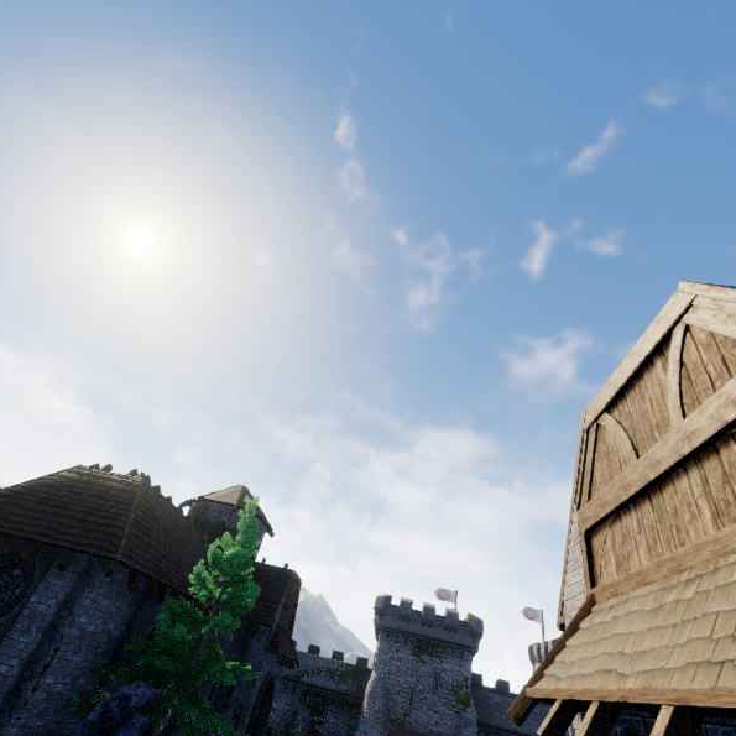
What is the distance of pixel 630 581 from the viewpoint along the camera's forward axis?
5009mm

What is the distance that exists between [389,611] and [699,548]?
46.9m

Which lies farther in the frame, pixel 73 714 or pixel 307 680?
pixel 307 680

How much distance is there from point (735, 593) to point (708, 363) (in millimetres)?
2393

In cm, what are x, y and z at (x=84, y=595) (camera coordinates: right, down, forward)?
(-869, 700, 1206)

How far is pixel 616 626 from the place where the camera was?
4.65m

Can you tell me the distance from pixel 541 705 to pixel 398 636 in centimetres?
1612

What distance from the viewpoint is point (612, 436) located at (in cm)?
626

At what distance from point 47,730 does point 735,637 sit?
55.2ft

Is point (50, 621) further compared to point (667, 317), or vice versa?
point (50, 621)

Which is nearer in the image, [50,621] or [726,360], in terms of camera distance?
[726,360]

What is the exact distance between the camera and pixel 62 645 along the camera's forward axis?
37.2 ft

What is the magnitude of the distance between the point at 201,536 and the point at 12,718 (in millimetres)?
10997

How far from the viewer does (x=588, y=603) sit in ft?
19.1

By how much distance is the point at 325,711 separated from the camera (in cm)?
4085

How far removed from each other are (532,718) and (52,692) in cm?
4724

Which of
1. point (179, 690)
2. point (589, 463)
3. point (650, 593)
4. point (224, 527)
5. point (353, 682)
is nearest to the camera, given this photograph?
point (650, 593)

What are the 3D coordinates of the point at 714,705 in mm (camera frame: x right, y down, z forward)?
(2284, 2233, 2566)

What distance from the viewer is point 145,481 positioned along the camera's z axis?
1618 cm

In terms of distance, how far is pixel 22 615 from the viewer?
11.6 meters

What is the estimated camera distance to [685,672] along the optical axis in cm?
307

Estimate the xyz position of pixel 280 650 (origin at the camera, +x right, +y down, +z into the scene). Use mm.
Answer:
(-4734, 15215, 21076)

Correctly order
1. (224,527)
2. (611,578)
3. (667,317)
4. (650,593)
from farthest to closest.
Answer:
(224,527)
(611,578)
(667,317)
(650,593)
